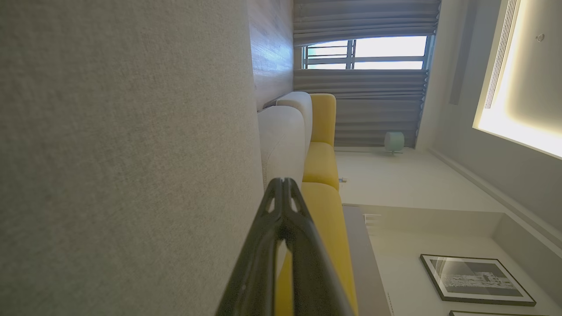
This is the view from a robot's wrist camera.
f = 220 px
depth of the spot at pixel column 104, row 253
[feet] 0.4
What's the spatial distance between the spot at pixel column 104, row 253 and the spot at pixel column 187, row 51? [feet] 0.5
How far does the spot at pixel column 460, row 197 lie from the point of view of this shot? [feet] 6.8
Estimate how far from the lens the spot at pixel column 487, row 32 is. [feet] 7.6
